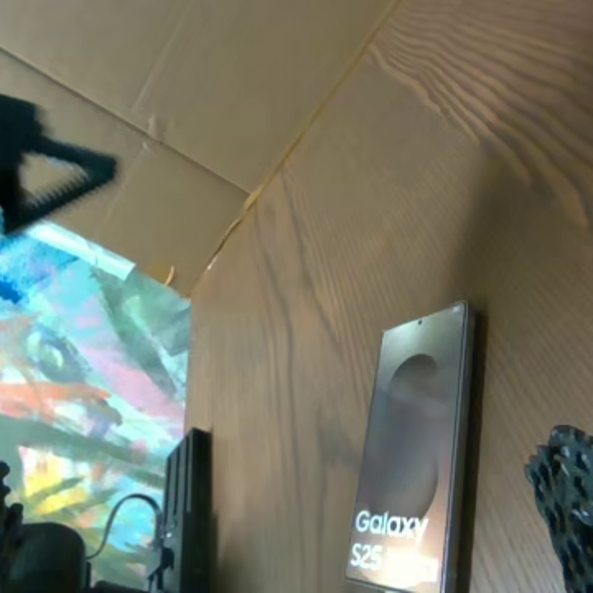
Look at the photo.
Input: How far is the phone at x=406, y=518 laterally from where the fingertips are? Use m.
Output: 0.082 metres right
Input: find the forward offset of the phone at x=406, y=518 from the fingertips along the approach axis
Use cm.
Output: approximately 13.9 centimetres
